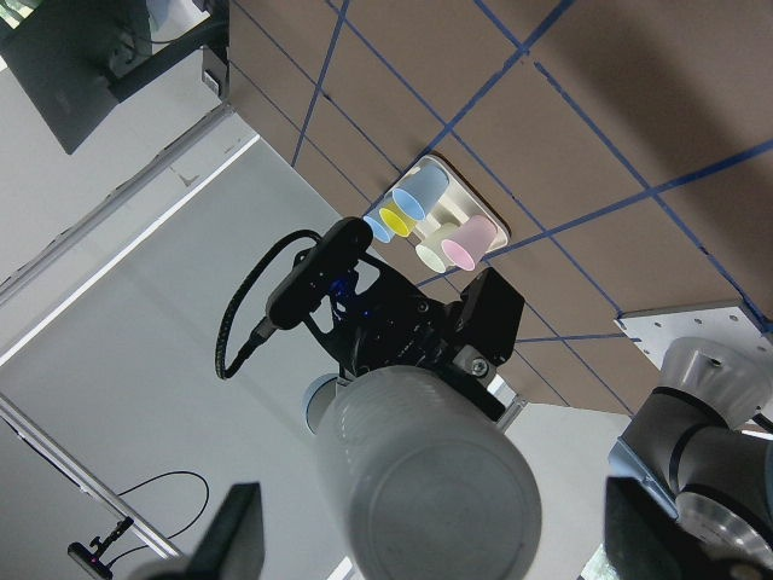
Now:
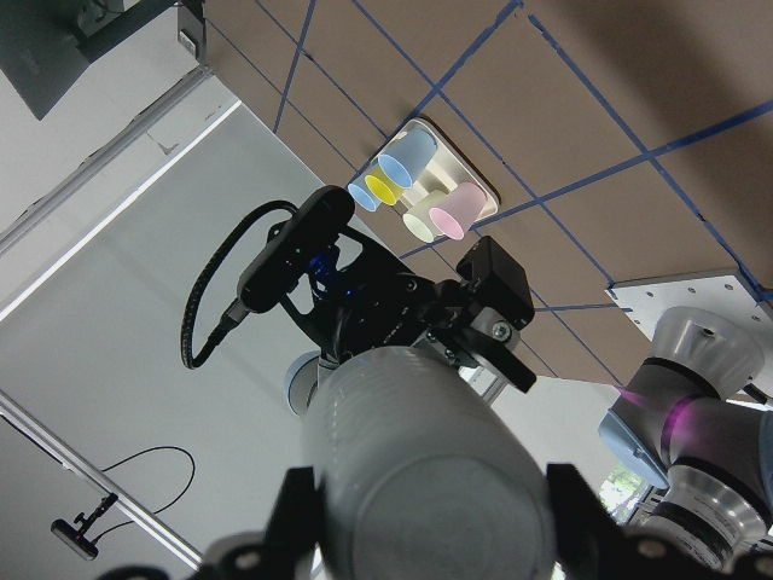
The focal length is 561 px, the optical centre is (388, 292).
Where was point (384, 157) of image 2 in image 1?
[398, 191]
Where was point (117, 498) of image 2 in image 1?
[133, 522]
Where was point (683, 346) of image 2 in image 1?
[690, 375]
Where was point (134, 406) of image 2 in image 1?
[150, 432]
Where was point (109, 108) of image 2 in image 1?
[134, 142]
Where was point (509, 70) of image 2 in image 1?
[516, 111]
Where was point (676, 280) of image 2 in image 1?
[683, 311]
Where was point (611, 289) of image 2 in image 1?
[620, 319]
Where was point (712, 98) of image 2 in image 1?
[708, 139]
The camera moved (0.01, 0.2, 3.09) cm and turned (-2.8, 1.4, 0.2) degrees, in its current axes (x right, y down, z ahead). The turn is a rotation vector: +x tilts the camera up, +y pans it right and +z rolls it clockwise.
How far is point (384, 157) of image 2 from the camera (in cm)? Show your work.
Same point in image 1: (398, 191)
Lens distortion: small
With the camera's turn undone = (398, 191) rotated by (2.8, -1.4, -0.2) degrees = (384, 162)
Shift in y = 162 - 157 = 5 px, too small to triangulate
Depth ≈ 95.0 cm
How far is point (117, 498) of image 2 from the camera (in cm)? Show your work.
Same point in image 1: (133, 522)
Lens distortion: small
With the camera's turn undone = (133, 522) rotated by (2.8, -1.4, -0.2) degrees = (122, 494)
Shift in x = 122 - 117 = 5 px, too small to triangulate
Depth ≈ 129.0 cm
